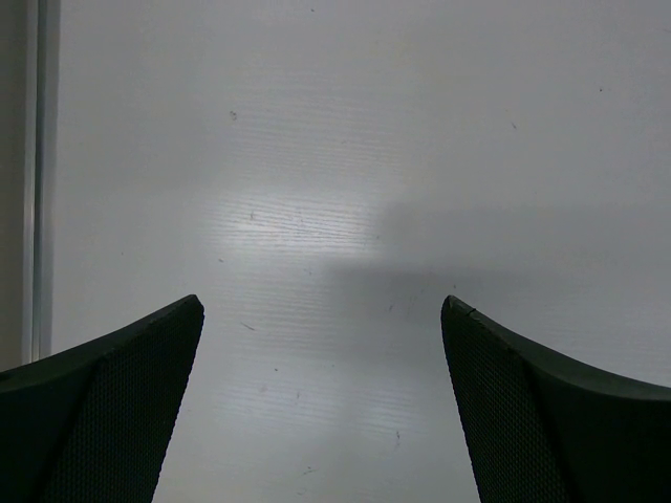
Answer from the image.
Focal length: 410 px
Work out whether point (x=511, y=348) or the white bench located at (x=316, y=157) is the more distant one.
the white bench located at (x=316, y=157)
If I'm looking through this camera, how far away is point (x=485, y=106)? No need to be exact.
0.31 metres
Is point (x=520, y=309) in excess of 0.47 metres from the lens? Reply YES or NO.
NO
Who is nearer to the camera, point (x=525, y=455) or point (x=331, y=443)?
point (x=525, y=455)
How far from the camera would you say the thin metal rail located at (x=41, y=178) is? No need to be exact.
0.35 metres
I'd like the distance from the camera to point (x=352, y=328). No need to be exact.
0.32 metres
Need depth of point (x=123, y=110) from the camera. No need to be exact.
0.34 metres
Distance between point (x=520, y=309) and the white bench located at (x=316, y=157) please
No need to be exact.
0.19 metres
